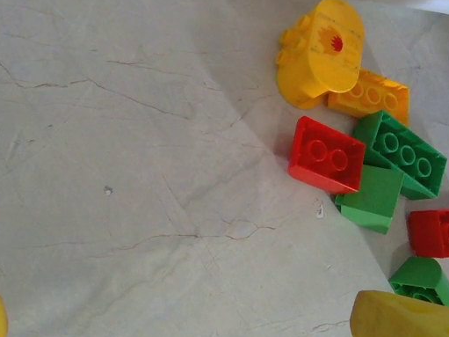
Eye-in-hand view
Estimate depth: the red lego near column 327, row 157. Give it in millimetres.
around 205 millimetres

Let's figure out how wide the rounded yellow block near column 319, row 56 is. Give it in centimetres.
around 6.4 centimetres

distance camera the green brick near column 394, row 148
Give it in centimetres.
around 22.4 centimetres

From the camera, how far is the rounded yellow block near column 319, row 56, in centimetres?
around 20.0 centimetres

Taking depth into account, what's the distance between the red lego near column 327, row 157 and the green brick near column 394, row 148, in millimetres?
around 56 millimetres

